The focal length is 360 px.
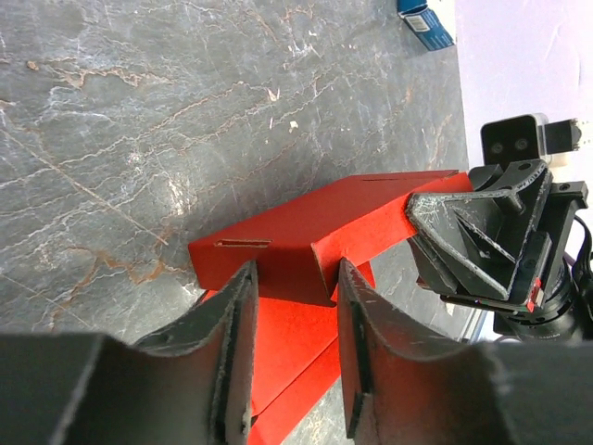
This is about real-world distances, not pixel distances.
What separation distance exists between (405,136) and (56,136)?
0.349 meters

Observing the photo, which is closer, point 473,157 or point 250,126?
point 250,126

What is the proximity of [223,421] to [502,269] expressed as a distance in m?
0.192

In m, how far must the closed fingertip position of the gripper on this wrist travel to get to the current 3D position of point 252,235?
0.030

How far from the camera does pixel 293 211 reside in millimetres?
200

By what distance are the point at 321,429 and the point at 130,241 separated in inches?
7.86

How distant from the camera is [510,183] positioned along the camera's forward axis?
0.225 meters

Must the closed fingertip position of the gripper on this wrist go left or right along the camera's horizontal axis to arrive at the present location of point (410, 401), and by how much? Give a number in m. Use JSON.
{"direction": "right", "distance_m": 0.017}

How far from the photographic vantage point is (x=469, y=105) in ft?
2.119

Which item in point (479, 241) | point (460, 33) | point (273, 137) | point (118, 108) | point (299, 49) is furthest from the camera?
point (460, 33)

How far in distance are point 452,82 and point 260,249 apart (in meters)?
0.550

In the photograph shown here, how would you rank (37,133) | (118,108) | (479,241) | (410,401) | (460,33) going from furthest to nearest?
(460,33) → (479,241) → (118,108) → (37,133) → (410,401)

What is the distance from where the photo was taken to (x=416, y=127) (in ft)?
1.437

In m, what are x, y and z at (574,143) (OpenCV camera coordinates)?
(0.193, -0.057, 0.255)

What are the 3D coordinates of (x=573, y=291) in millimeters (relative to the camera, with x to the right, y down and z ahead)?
(190, 48, 253)

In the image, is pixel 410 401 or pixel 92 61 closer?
pixel 410 401

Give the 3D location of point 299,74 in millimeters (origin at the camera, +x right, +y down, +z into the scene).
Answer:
(-2, -103, 252)

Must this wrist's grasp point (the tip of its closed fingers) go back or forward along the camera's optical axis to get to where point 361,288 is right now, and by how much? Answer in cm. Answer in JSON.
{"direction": "back", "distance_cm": 3.7}

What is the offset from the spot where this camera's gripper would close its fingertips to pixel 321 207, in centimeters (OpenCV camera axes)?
(1.2, -2.8, 4.8)

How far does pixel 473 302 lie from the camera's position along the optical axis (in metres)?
0.224

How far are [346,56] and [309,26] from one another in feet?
0.169

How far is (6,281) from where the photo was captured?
120 mm

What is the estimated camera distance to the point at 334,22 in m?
0.292

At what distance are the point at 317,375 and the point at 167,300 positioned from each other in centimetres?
12.5

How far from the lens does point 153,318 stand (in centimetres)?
16.1

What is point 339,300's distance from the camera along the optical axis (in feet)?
0.332
